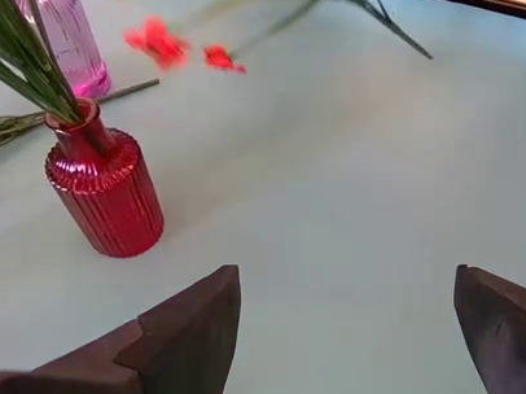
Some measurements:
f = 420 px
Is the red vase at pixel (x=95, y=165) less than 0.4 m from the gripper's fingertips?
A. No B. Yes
B.
